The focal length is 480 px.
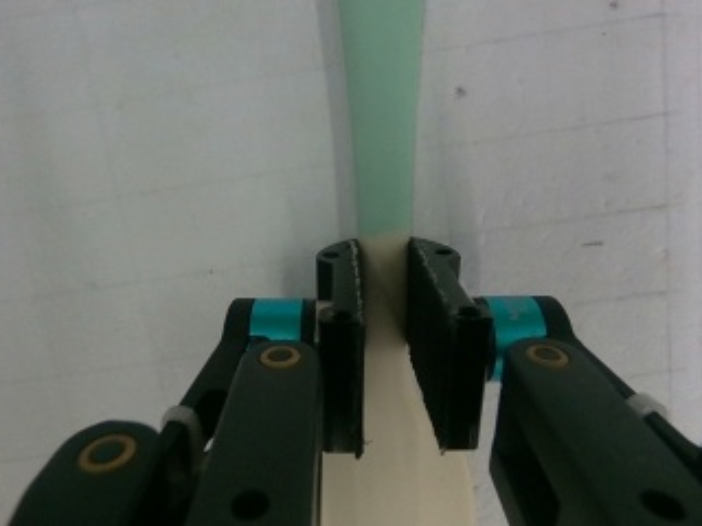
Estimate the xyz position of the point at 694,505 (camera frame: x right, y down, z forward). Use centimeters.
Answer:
(3.3, 2.3, 4.7)

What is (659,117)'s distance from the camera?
0.10 metres

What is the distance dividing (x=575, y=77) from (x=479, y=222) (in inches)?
1.40

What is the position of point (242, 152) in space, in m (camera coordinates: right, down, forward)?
(-0.023, -0.024, 0.101)

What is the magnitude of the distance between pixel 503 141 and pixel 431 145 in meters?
0.02

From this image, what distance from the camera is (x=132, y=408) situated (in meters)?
0.11

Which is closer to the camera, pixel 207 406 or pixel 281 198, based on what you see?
pixel 207 406

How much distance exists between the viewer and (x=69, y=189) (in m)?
0.10

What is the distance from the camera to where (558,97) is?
101mm

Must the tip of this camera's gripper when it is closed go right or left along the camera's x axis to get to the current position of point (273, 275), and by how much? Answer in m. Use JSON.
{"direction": "left", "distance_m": 0.022}

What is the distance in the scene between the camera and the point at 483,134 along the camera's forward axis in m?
0.10

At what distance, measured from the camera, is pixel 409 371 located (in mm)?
95

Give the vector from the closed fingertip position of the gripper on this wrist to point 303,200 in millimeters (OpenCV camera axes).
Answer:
(-15, -20, -9)

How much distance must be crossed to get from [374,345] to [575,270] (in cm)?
5.1

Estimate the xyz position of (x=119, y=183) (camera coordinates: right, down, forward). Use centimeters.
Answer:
(-5.0, -1.7, 10.2)

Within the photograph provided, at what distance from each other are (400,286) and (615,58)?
0.216 feet

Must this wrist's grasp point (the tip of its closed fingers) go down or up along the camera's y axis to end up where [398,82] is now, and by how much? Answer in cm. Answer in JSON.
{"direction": "up", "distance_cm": 3.9}

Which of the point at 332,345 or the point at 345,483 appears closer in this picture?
the point at 332,345

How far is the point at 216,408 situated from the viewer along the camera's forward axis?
6.9 cm

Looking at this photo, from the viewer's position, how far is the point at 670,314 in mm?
111

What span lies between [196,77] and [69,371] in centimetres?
7.4

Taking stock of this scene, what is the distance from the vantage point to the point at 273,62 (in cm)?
9.8

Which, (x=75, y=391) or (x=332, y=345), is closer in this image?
(x=332, y=345)

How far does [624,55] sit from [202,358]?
112 millimetres

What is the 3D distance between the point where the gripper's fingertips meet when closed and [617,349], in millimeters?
59
